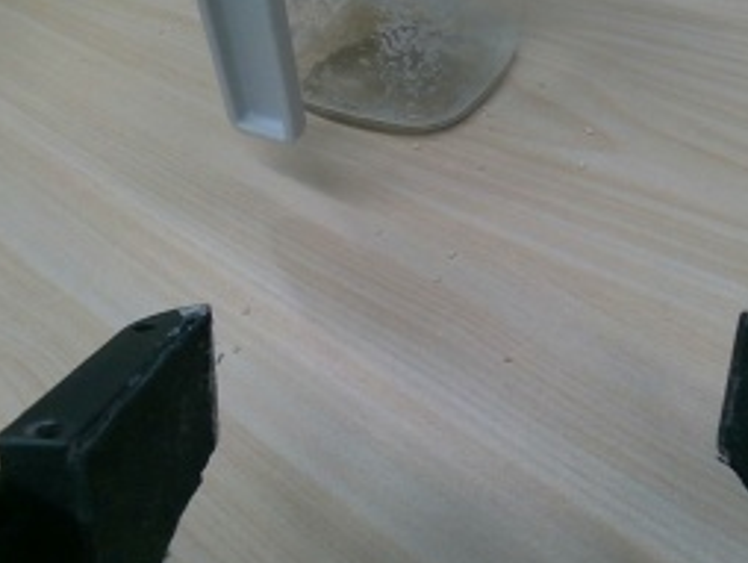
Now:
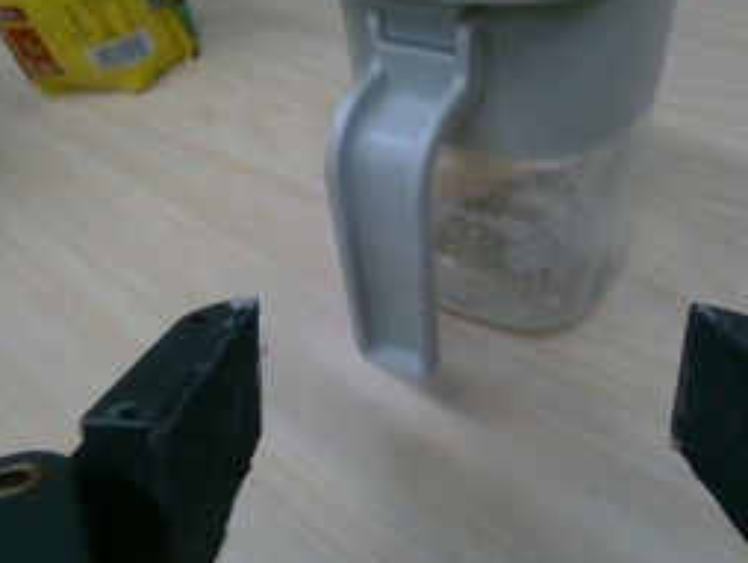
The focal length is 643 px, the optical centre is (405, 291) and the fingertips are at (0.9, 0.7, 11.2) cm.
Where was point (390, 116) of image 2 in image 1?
out of view
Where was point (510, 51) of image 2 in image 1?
out of view
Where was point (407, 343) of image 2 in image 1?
[272, 112]
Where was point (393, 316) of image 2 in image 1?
[257, 89]
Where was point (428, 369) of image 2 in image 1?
[293, 135]
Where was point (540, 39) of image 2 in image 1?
out of view
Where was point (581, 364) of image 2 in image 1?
[458, 158]
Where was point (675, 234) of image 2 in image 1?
[559, 56]
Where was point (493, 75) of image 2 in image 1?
out of view
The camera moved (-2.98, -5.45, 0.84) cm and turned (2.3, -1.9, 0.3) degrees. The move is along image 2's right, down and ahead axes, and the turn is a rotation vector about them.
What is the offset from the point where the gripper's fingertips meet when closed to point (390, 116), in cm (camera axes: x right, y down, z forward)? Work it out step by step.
In image 1: out of view, so can't triangulate
Estimated depth ≈ 13.4 cm
Right of the camera = (x − centre x) × depth ÷ focal length = (390 − 405) × 13.4 ÷ 643 = -0.3 cm
Down from the camera = (y − centre y) × depth ÷ focal length = (116 − 291) × 13.4 ÷ 643 = -3.6 cm
Offset = (right, down, depth) − fingertips = (-0.3, -3.6, 13.4) − (0.9, 0.7, 11.2) = (-1.2, -4.3, 2.2) cm
Between the fingers? no
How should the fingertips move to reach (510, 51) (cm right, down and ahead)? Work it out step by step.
In image 1: out of view, so can't triangulate
Estimated depth ≈ 12.9 cm
Right of the camera = (x − centre x) × depth ÷ focal length = (510 − 405) × 12.9 ÷ 643 = 2.1 cm
Down from the camera = (y − centre y) × depth ÷ focal length = (51 − 291) × 12.9 ÷ 643 = -4.8 cm
Offset = (right, down, depth) − fingertips = (2.1, -4.8, 12.9) − (0.9, 0.7, 11.2) = (1.2, -5.5, 1.7) cm
Between the fingers? no
